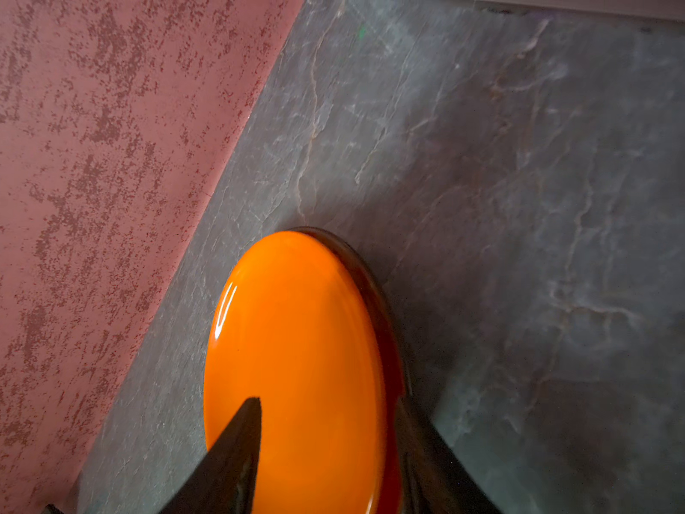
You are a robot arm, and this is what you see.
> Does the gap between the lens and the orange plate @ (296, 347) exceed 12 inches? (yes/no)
No.
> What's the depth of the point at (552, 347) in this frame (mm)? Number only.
103
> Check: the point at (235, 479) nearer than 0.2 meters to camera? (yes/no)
Yes.
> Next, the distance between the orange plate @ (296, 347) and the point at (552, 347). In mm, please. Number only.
114
